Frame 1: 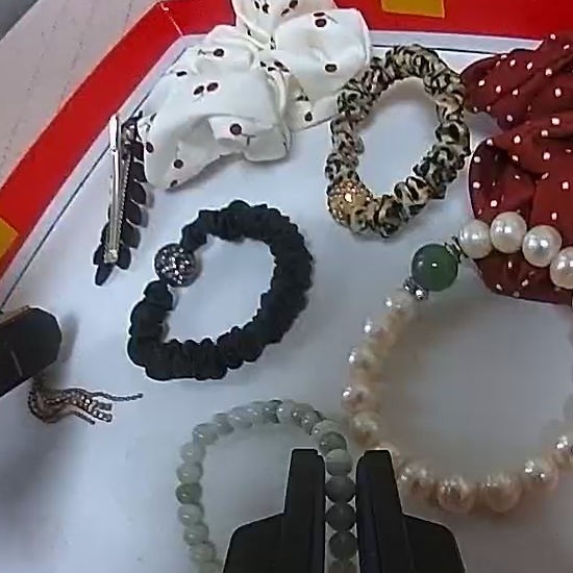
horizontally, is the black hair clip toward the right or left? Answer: left
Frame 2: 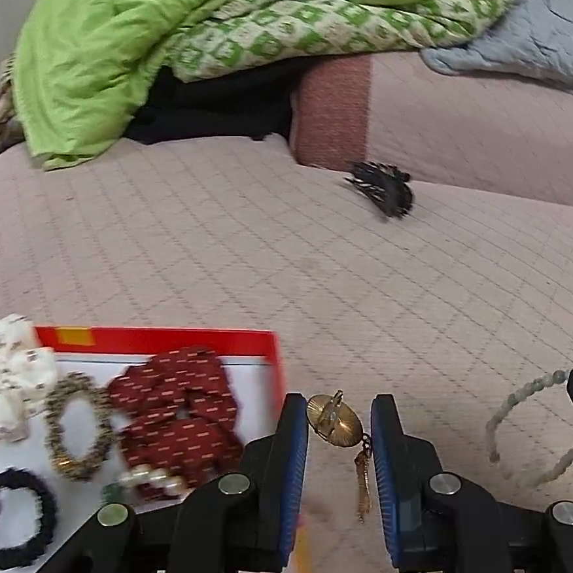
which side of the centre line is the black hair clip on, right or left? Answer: right
